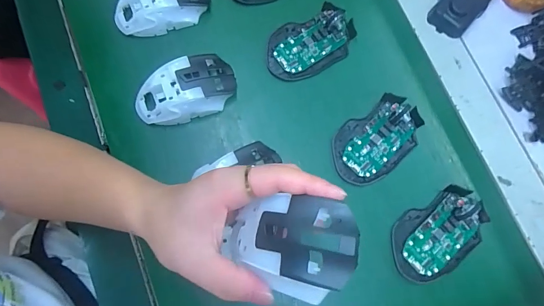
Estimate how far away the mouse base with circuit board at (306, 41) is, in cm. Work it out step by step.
Endpoints: (268, 68), (353, 20)
Actual span: about 12.0 cm
Apparent span = sqrt((353 - 268)^2 + (68 - 20)^2) = 98 px
Focal length: about 350 px
Distance = focal length * actual span / apparent span = 350 * 12.0 / 98 = 42.9 cm
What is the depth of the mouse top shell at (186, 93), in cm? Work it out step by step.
Endpoints: (134, 106), (234, 72)
Actual span: about 12.2 cm
Apparent span = sqrt((234 - 134)^2 + (106 - 72)^2) = 106 px
Distance = focal length * actual span / apparent span = 350 * 12.2 / 106 = 40.3 cm
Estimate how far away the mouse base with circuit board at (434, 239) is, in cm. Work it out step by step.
Endpoints: (394, 261), (484, 206)
Actual span: about 11.4 cm
Apparent span = sqrt((484 - 394)^2 + (261 - 206)^2) = 105 px
Distance = focal length * actual span / apparent span = 350 * 11.4 / 105 = 38.0 cm
